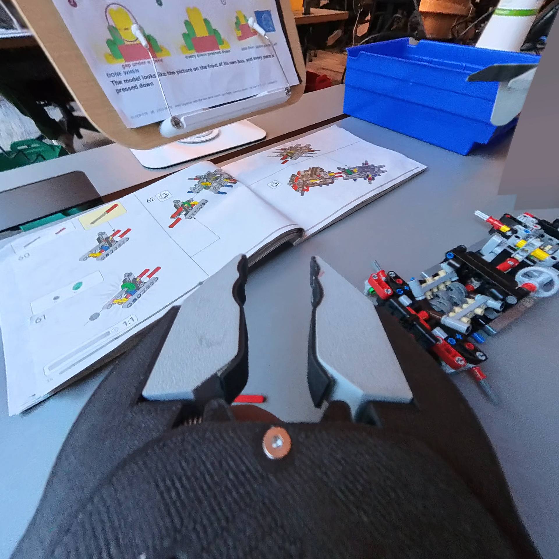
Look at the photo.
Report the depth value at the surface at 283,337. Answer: Approx. 192 millimetres
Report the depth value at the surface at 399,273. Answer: Approx. 236 millimetres
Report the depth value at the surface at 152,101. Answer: Approx. 265 millimetres
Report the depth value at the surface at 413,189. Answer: Approx. 329 millimetres
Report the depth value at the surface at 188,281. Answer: Approx. 208 millimetres
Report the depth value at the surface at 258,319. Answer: Approx. 203 millimetres
